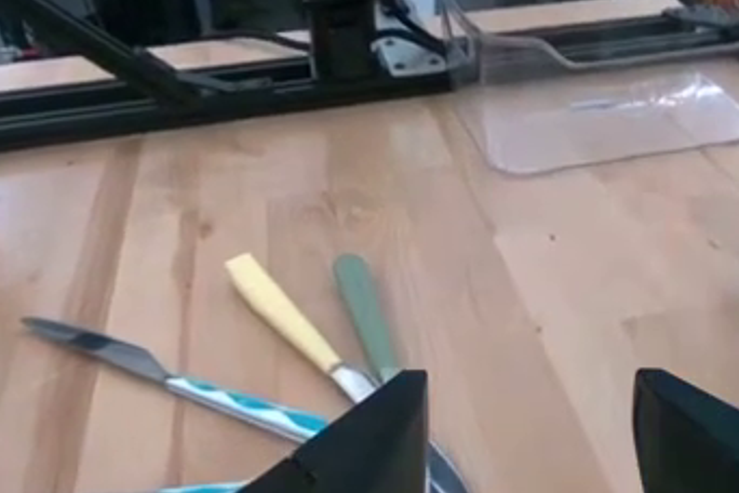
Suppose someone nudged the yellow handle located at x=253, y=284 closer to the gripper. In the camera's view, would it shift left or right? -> right
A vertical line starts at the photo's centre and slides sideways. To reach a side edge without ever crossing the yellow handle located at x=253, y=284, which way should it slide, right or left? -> right
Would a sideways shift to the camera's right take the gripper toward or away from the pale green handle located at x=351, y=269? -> away from
